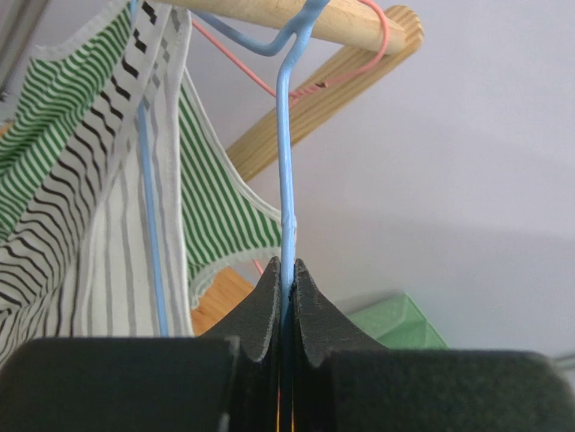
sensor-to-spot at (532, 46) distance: 51.7 cm
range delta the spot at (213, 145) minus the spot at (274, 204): -36.8 cm
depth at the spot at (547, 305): 79.1 cm
